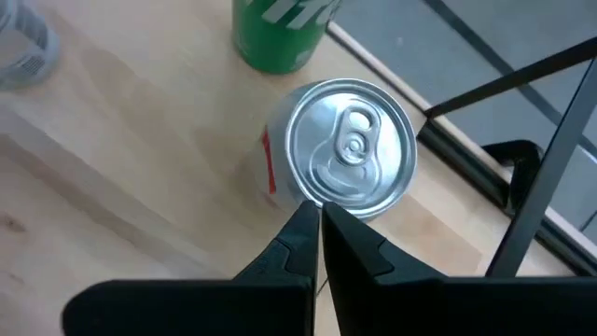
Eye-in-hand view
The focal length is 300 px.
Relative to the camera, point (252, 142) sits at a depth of 229 millimetres.
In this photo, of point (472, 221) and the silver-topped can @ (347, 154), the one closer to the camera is the silver-topped can @ (347, 154).
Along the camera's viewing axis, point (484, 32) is 1398 millimetres out.
